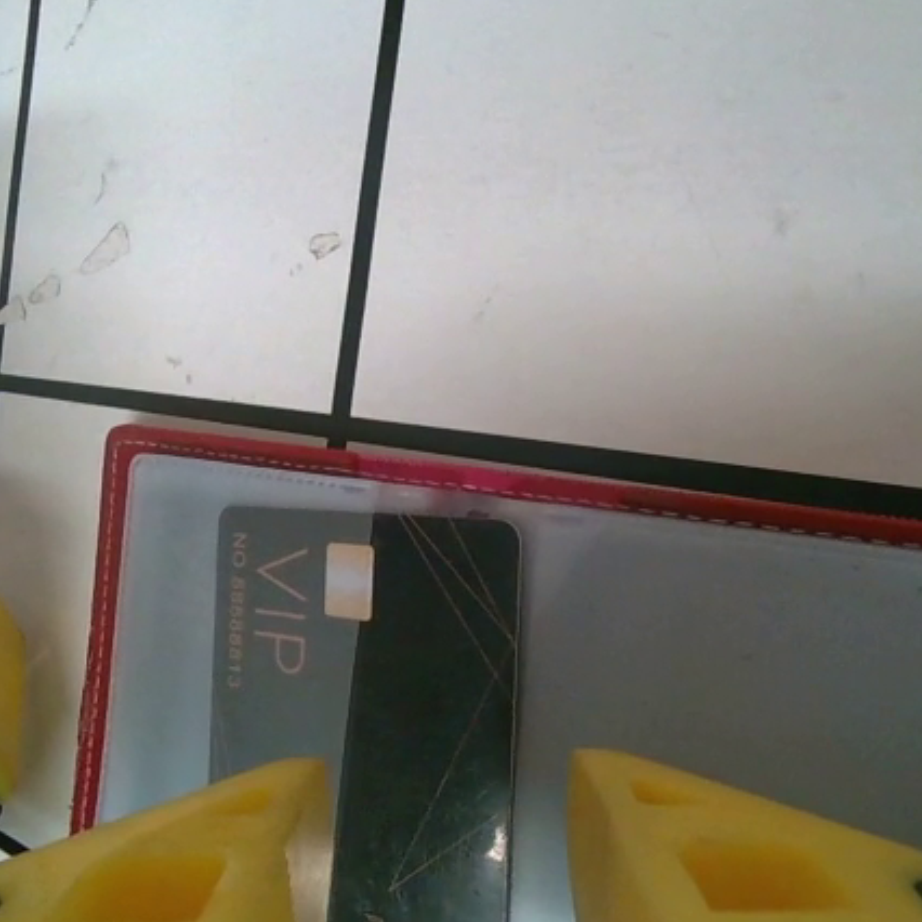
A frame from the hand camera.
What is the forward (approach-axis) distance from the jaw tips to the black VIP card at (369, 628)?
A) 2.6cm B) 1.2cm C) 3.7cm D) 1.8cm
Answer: C) 3.7cm
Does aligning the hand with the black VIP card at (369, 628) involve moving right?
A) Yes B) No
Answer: B) No
